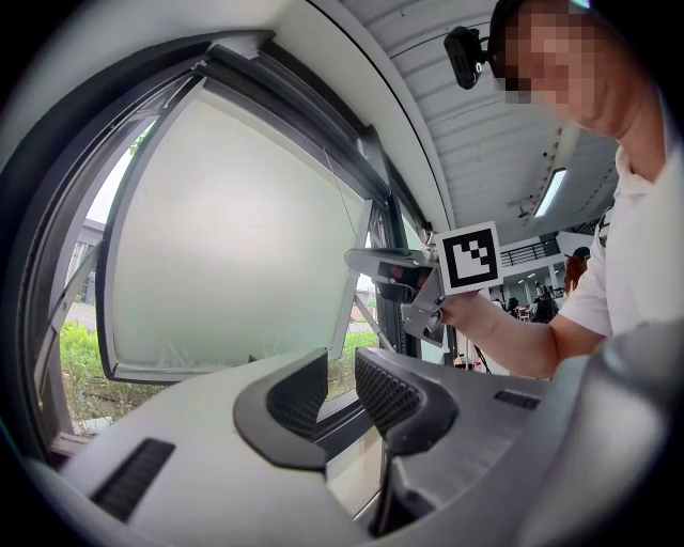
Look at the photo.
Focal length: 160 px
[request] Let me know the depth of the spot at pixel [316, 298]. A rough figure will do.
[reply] About 611 mm
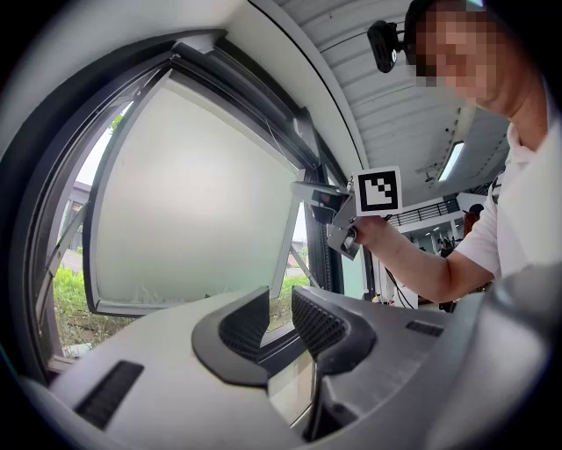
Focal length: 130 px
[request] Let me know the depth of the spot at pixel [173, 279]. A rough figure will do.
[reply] About 354 mm
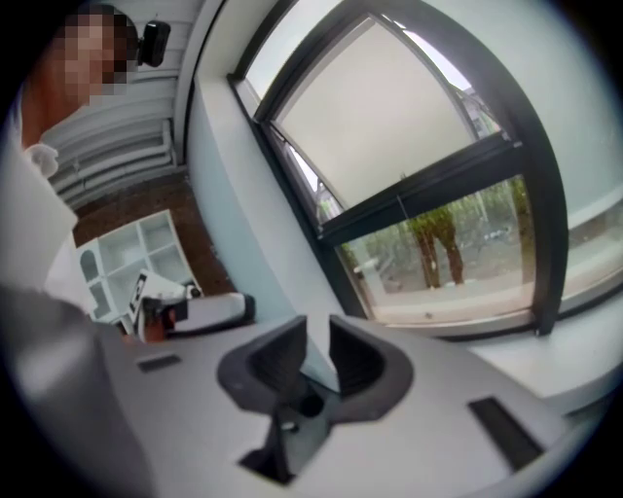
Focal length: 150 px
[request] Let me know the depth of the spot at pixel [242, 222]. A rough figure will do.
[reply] About 597 mm
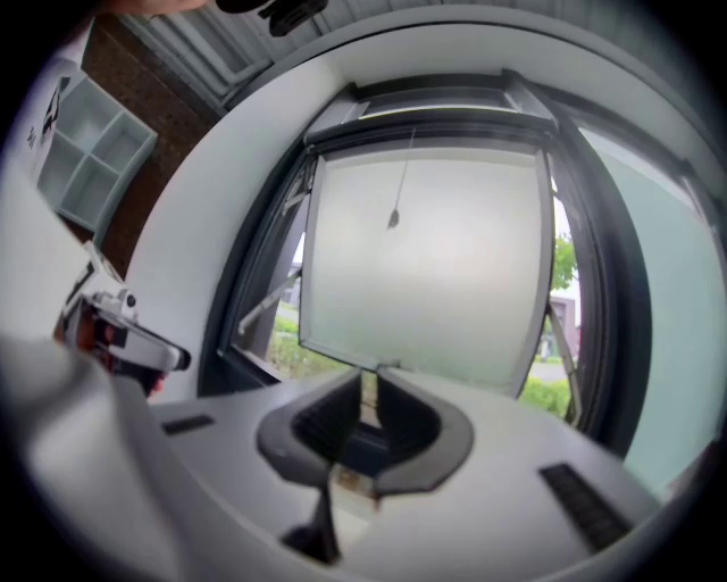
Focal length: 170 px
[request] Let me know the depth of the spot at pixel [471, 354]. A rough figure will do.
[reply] About 443 mm
